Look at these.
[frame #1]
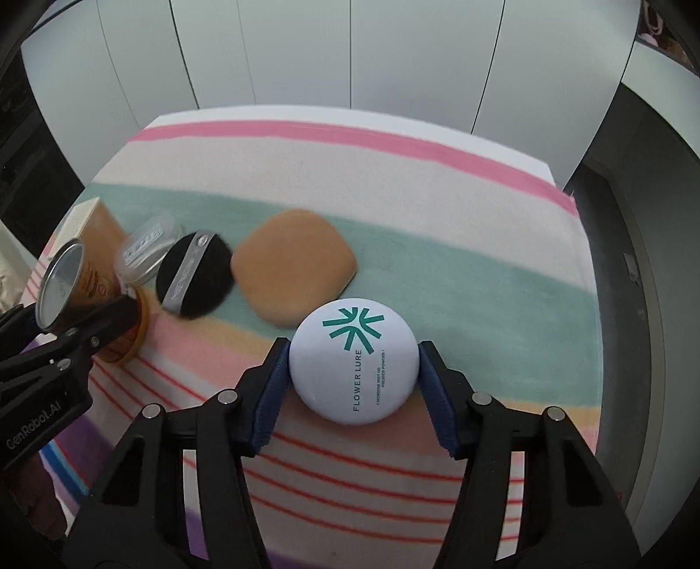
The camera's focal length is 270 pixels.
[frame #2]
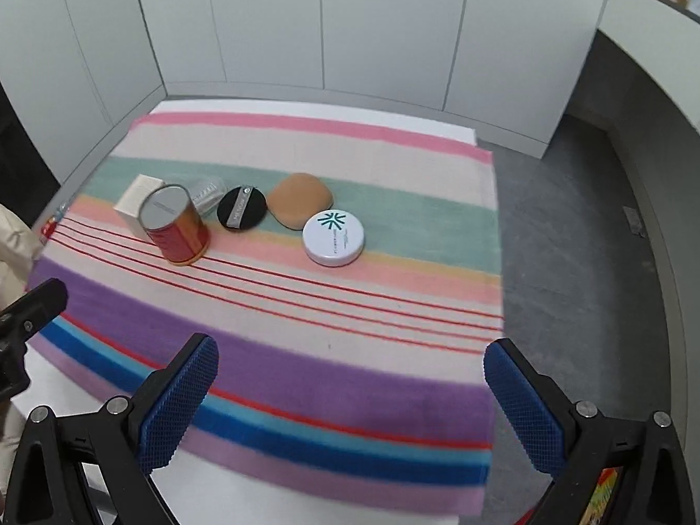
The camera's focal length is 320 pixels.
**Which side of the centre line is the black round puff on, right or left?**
left

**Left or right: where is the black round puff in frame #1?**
left

